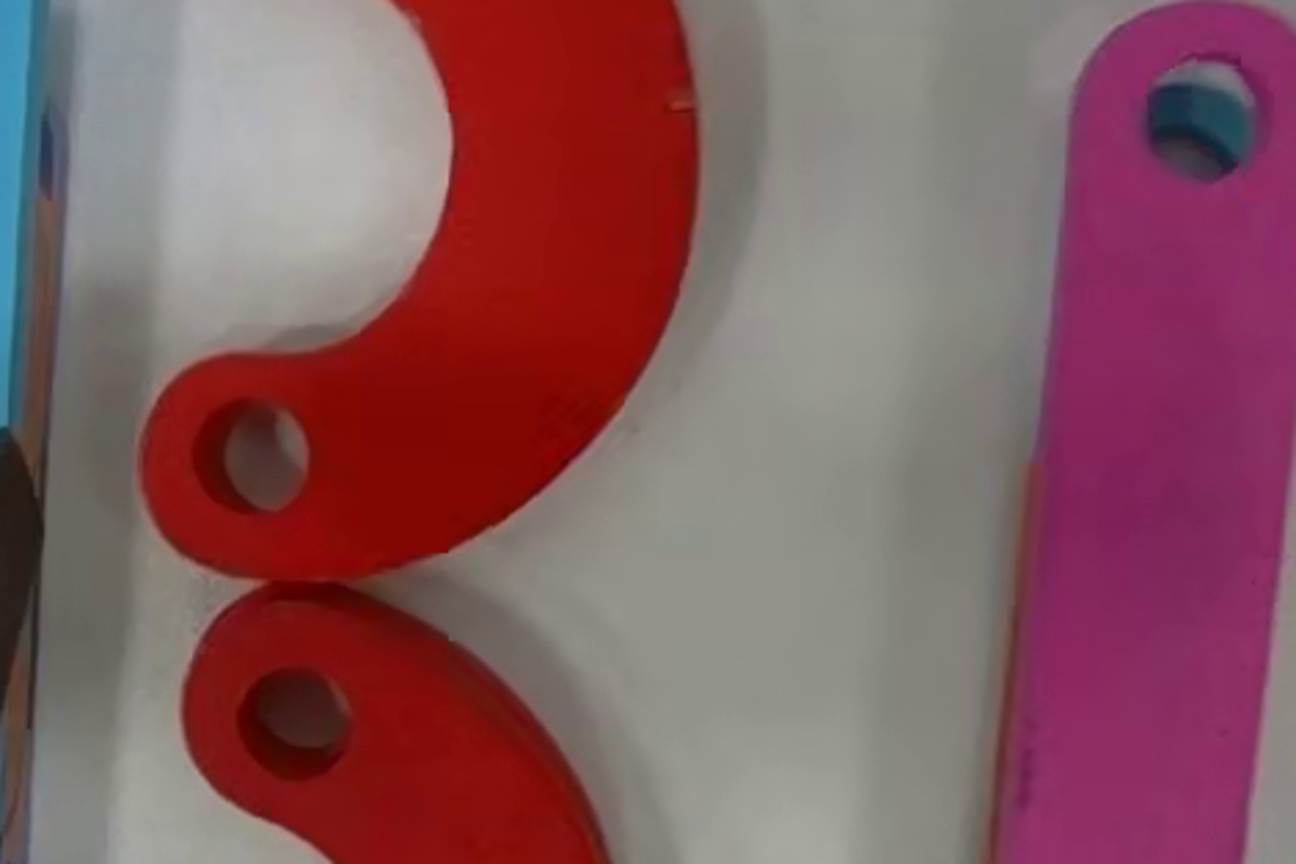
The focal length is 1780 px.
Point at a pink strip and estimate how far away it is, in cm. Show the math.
Pixel: (1181, 268)
Opposite edges: (1004, 744), (1253, 771)
Apparent size = √((1253 - 1004)² + (771 - 744)²) = 250 px
True size ≈ 2.1 cm
Depth = focal length × true size / apparent size = 1780 × 2.1 / 250 = 15.0 cm
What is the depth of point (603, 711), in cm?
15.8
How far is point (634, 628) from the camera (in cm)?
15.7
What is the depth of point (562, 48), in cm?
14.2
